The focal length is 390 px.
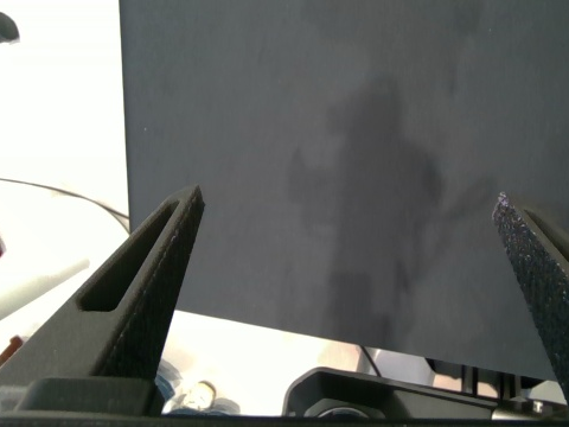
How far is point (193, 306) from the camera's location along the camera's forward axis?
0.417 meters

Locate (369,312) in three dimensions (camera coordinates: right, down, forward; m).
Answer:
(0.084, 0.097, 0.372)

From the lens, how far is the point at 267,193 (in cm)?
35.9

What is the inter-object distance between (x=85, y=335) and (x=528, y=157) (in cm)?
33.2

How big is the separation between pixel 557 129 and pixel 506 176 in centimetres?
5.1

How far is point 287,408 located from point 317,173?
0.967ft

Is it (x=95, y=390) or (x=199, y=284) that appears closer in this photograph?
(x=95, y=390)

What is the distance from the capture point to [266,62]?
325 millimetres

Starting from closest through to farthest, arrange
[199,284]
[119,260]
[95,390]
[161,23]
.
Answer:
[95,390], [119,260], [161,23], [199,284]

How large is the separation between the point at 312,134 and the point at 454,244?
160mm

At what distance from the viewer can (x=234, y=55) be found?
32.9 centimetres

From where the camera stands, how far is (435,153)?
1.031ft

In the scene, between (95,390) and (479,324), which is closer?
(95,390)

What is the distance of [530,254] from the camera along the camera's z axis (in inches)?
3.84

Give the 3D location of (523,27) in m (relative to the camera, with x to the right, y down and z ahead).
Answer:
(0.180, -0.140, 0.274)

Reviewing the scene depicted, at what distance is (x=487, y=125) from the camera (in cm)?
29.8

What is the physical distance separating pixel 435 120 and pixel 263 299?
0.774 ft

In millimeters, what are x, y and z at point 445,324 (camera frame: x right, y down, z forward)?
(155, 107, 357)

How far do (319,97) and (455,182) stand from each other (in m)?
0.136

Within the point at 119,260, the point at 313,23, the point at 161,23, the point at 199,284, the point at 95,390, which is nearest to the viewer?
the point at 95,390

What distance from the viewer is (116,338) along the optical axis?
73 mm

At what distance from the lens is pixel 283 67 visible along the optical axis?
0.323 m
